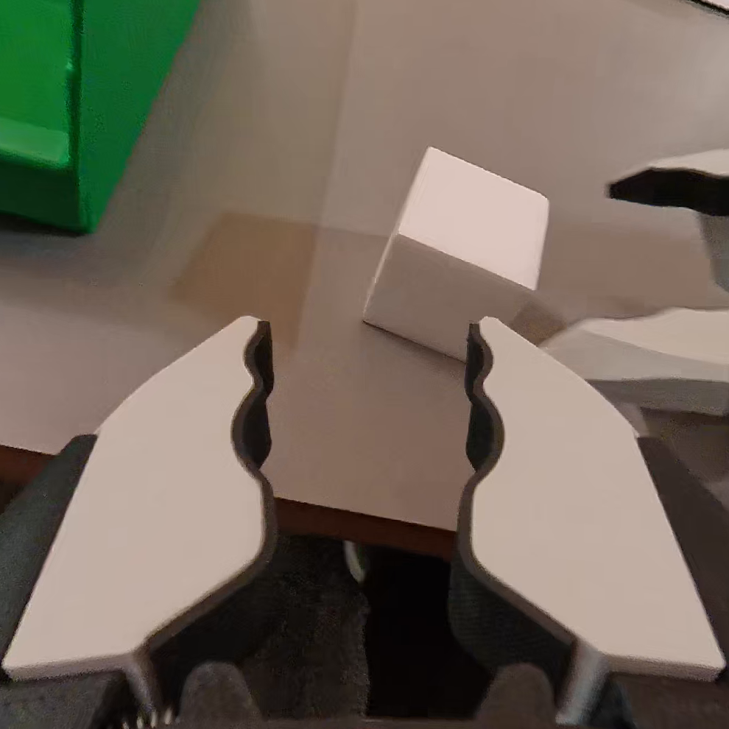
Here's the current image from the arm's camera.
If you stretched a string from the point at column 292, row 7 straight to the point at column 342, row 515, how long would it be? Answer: About 27.9 cm
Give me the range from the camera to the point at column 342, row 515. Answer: About 19.4 cm
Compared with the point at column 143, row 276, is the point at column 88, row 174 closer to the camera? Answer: Yes
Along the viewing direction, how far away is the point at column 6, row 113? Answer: About 23.7 cm
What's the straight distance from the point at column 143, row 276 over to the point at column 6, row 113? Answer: About 9.3 cm
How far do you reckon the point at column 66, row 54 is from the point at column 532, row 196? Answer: About 20.9 cm
